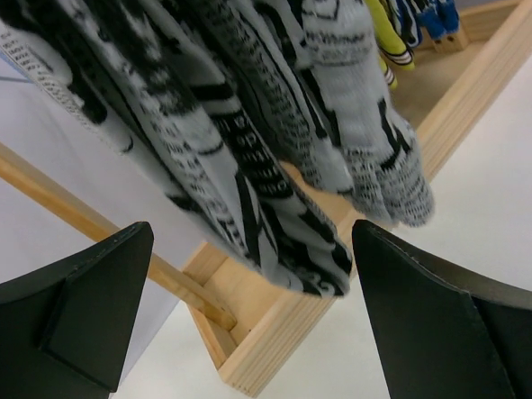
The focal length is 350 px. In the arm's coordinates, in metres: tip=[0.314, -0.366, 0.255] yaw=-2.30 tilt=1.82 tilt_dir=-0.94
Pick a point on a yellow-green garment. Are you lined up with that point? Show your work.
Yellow-green garment: pixel (391, 44)
Going straight down, the gripper lands: below the picture
Gap right in the picture ≈ 0.135 m
Gap up in the picture ≈ 0.304 m
Picture right, in the arm's axes = (cos(yaw), sin(yaw)) = (cos(-2.30), sin(-2.30)) = (-0.666, -0.746)
Picture up, in the arm's axes = (-sin(yaw), cos(yaw)) = (0.746, -0.666)
Move = gap right × picture right + gap up × picture up = 0.135 × (-0.666, -0.746) + 0.304 × (0.746, -0.666) = (0.137, -0.303) m
New position = tip + move = (0.314, -0.366) + (0.137, -0.303) = (0.451, -0.669) m
Distance to move = √(0.137² + (-0.303)²) = 0.333 m
Lined up (within 0.02 m)? 0.333 ≥ 0.02, so no
